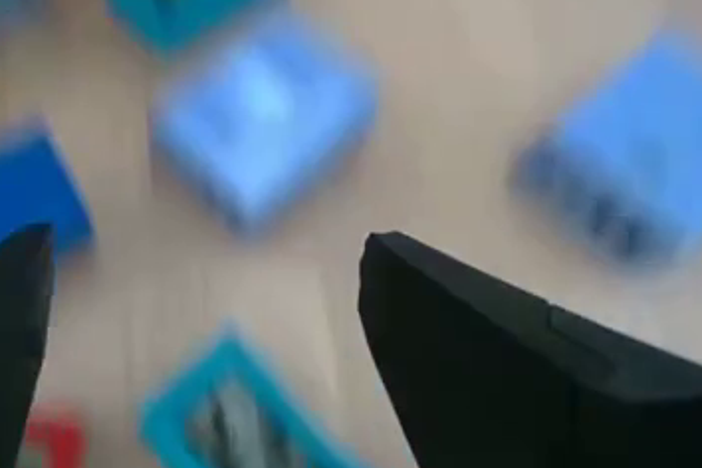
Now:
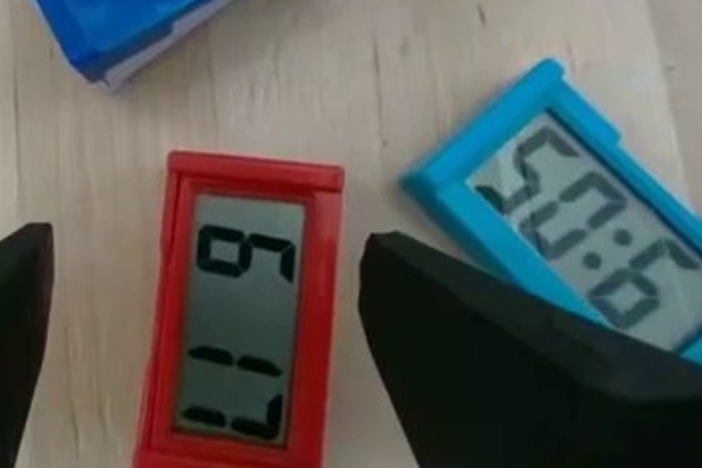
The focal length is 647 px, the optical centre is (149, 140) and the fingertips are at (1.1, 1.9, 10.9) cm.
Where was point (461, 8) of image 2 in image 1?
[191, 284]
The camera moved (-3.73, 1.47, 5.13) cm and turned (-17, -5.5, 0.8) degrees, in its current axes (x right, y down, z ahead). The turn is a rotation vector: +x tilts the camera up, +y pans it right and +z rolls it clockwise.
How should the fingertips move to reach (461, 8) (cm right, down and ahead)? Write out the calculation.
In image 1: (191, 284)
Lens distortion: small
With the camera's turn undone = (191, 284) rotated by (17, 5.5, -0.8) degrees = (254, 89)
Shift in x = 254 - 461 = -207 px
Pixels from centre = 254 - 149 = 105 px
Depth = (focal length * move right - pixels from centre * move ahead) / shift = (647 * (-3.73) - 105 * 5.13) / (-207) = (-2413.31 - 538.65) / (-207) = -2951.96 / (-207) = 14.3 cm
Right of the camera = (x - centre x) * depth / focal length = (461 - 149) * 14.3 / 647 = 6.9 cm
Down from the camera = (y - centre y) * depth / focal length = (8 - 140) * 14.3 / 647 = -2.9 cm
Offset = (right, down, depth) - fingertips = (6.9, -2.9, 14.3) - (1.1, 1.9, 10.9) = (5.8, -4.8, 3.4) cm
Between the fingers? no
